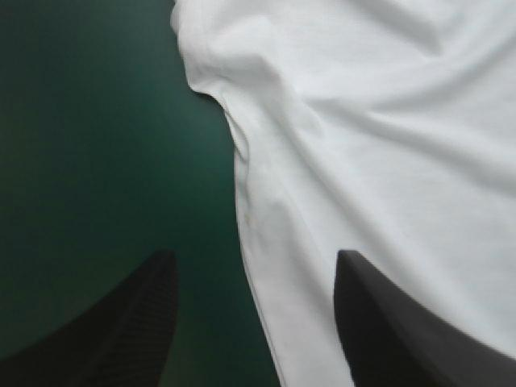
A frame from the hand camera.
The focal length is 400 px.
Prompt: Give the two-axis move, ignoring depth, that centers the gripper on the white T-shirt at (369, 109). Tell me briefly.
Response: You'd go 0.061 m to the right and 0.028 m up.

Prompt: From the tips of the fingers, how far forward along the approach axis is the white T-shirt? Tell me briefly.
Response: 0.112 m or so.

